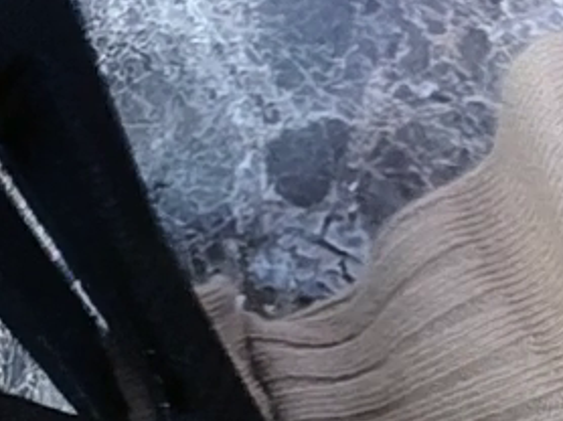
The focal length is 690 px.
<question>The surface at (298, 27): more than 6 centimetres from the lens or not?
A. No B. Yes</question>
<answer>B. Yes</answer>
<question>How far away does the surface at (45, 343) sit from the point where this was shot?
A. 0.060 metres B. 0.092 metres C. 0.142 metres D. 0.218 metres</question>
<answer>B. 0.092 metres</answer>
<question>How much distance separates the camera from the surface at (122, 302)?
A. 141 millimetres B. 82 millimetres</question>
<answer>B. 82 millimetres</answer>
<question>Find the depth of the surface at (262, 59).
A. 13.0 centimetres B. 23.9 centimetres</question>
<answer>A. 13.0 centimetres</answer>
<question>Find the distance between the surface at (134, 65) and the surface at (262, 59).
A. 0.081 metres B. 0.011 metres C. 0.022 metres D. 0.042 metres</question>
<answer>D. 0.042 metres</answer>
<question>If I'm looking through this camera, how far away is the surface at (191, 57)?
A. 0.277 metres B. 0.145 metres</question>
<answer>B. 0.145 metres</answer>
